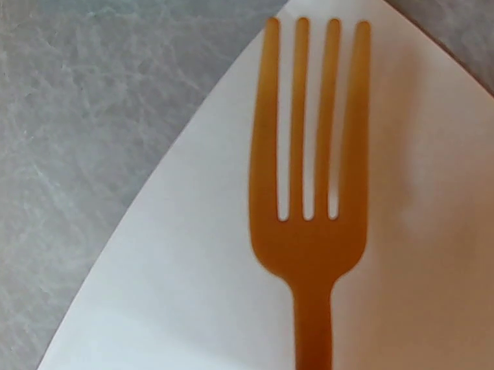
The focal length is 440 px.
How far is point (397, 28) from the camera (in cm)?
9.2
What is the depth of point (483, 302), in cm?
9.8
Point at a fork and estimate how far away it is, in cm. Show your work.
Location: (312, 253)
Opposite edges: (256, 255), (360, 257)
Size in pixels = sqrt((360 - 256)^2 + (257 - 255)^2) = 104 px
Actual size: about 2.1 cm
Depth = focal length * actual size / size in pixels = 440 * 2.1 / 104 = 8.9 cm
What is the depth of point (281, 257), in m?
0.09
